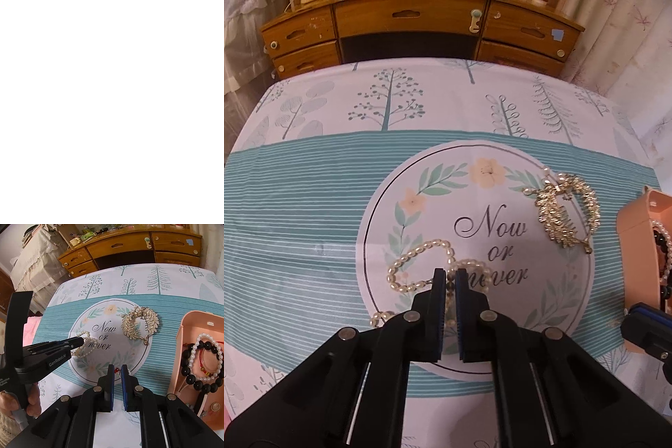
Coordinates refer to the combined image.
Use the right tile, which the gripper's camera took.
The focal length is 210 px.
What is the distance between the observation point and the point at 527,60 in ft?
1.826

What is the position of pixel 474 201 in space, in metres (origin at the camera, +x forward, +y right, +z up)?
(0.170, 0.022, 0.018)

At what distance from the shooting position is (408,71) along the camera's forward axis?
0.224 metres

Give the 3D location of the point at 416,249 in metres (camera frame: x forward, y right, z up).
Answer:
(0.150, -0.022, -0.019)

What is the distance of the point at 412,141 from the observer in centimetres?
18.4

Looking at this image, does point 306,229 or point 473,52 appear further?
point 473,52

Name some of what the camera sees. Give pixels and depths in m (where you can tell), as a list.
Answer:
- table [295,220]: 0.149 m
- pearl necklace [415,261]

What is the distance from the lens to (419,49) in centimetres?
54.6

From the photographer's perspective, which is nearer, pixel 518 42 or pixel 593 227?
pixel 593 227

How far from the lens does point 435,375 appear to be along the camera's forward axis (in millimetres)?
124

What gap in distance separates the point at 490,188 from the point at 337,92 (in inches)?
8.78

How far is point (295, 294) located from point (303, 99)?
240 mm

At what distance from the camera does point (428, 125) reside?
192 mm

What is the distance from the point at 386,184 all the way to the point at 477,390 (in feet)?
0.589

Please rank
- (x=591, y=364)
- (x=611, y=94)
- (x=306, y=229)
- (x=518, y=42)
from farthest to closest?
1. (x=518, y=42)
2. (x=611, y=94)
3. (x=306, y=229)
4. (x=591, y=364)

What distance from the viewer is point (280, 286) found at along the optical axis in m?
0.129

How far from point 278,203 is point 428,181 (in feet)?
0.478

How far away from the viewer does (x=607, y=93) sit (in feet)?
1.257
